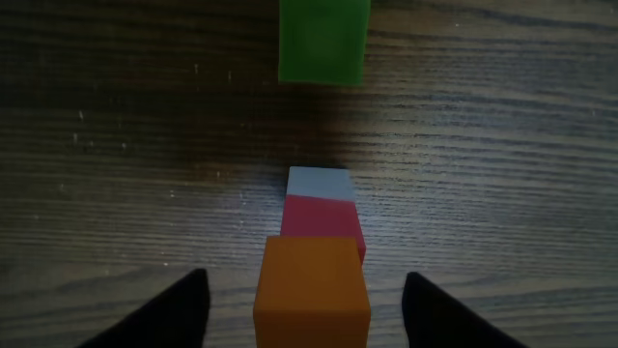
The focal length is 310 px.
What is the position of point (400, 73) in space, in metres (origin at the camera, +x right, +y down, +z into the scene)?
(0.038, -0.039, 0.121)

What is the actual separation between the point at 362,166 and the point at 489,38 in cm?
6.8

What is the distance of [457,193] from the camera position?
0.142 m

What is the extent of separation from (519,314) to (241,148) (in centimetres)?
17.7

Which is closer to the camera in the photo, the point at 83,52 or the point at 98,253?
the point at 83,52

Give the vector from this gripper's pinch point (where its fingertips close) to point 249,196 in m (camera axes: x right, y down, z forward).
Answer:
(-0.024, -0.026, 0.048)

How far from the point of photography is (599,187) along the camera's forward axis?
0.140 metres

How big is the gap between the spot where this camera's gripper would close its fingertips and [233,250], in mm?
70

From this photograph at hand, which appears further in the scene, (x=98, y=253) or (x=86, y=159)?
(x=98, y=253)

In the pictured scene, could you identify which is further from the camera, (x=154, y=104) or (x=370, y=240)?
(x=370, y=240)

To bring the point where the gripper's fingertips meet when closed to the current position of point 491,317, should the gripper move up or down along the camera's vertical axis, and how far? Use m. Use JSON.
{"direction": "down", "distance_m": 0.044}

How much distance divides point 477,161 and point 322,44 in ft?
0.295

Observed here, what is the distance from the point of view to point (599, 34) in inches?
4.51

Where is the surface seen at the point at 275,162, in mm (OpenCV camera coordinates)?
(-11, -5, 137)

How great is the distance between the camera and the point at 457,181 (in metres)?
0.140

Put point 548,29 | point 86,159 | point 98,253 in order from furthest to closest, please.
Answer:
point 98,253
point 86,159
point 548,29

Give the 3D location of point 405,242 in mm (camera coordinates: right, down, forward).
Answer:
(51, 33, 154)

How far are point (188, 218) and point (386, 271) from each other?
0.103 meters

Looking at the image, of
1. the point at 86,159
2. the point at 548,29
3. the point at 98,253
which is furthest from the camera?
the point at 98,253

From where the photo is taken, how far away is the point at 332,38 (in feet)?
0.294

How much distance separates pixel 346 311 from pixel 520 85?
0.374ft

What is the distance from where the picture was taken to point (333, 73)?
0.310ft

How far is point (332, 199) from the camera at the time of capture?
0.115 meters

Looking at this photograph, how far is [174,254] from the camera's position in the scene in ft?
0.520

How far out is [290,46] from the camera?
9.1 cm

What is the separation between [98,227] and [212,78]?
3.75 inches

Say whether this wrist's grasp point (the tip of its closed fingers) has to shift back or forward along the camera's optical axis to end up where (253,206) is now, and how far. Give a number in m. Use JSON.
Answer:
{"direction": "forward", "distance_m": 0.050}
